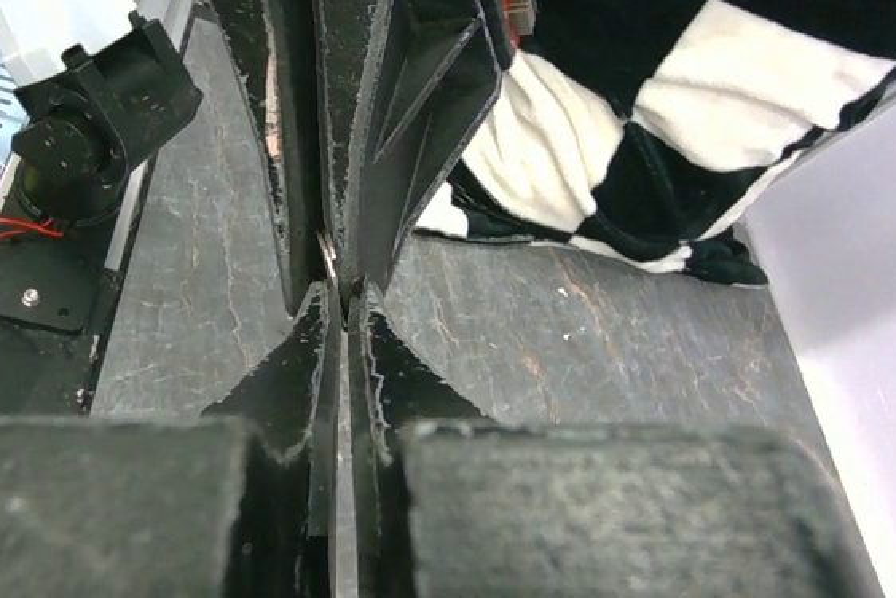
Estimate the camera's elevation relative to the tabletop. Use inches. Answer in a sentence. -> The camera is at 16.6 inches.
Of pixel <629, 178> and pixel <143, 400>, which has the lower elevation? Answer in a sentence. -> Pixel <143, 400> is lower.
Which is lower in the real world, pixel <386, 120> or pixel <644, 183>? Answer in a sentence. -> It's pixel <644, 183>.
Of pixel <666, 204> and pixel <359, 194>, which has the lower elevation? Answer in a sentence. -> It's pixel <666, 204>.
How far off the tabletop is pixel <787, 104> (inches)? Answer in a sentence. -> It's 9.2 inches up.
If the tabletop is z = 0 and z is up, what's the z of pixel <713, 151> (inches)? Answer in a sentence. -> Its height is 6.7 inches.
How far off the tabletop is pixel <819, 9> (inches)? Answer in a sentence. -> Its height is 11.7 inches.
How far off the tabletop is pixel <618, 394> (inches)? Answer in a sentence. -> Its height is 0.0 inches.
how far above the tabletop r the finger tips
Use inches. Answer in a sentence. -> The drop is 11.9 inches.
